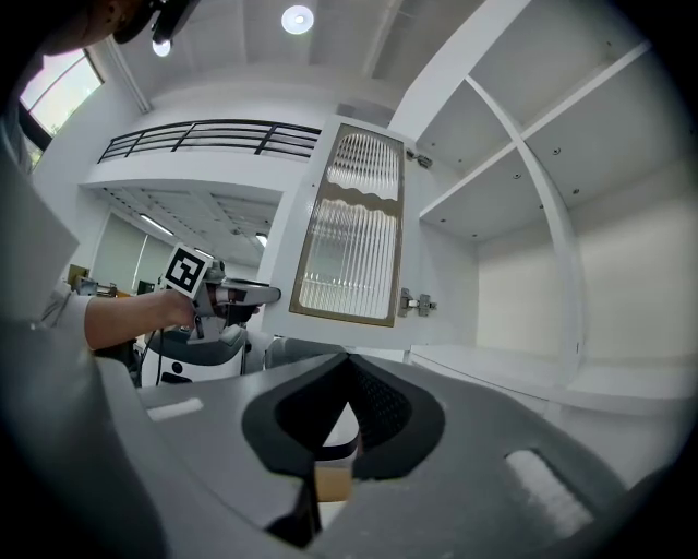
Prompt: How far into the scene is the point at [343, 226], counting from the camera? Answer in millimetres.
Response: 340 millimetres

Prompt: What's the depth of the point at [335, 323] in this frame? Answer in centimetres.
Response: 30.3 centimetres

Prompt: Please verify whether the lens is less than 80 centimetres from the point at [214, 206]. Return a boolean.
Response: False

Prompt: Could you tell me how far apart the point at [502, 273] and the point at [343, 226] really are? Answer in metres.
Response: 0.422 metres

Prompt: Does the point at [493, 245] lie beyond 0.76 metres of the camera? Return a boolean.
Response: False

